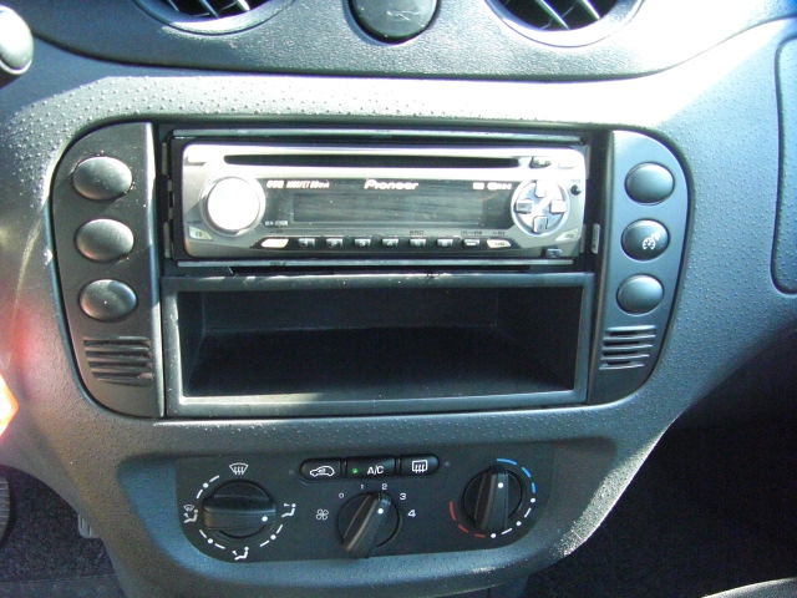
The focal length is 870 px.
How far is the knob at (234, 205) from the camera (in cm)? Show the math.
Opposite edges: (204, 205), (264, 205)
True size ≈ 2.4 cm
Size in the image = 264 − 204 = 60 px
Distance from the camera = focal length × true size / size in the image = 870 × 2.4 / 60 = 34.8 cm
